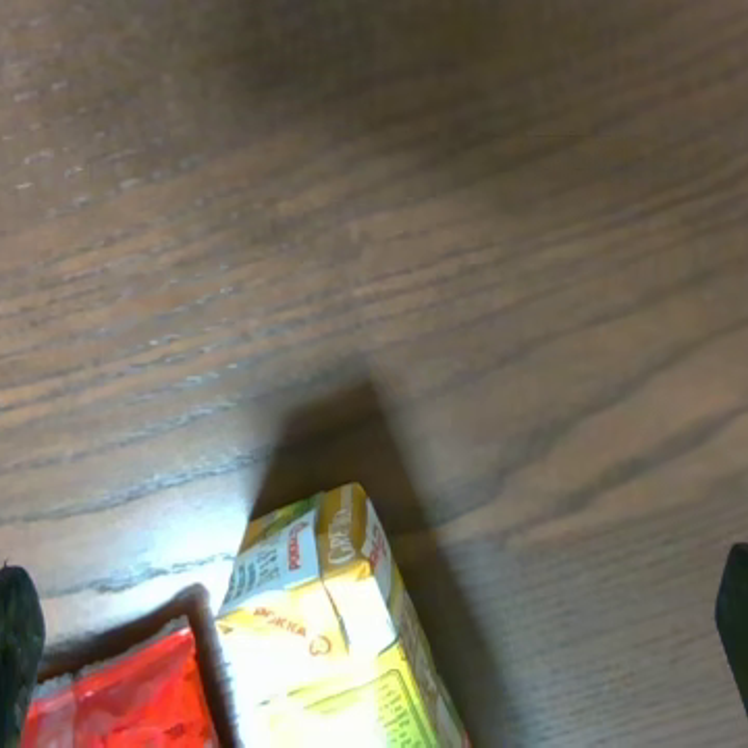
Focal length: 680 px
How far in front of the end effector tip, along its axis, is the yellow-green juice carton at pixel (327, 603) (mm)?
42 millimetres along the approach axis.

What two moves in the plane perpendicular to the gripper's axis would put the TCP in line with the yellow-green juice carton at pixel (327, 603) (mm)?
The gripper should go 8 millimetres to the left and 38 millimetres down.

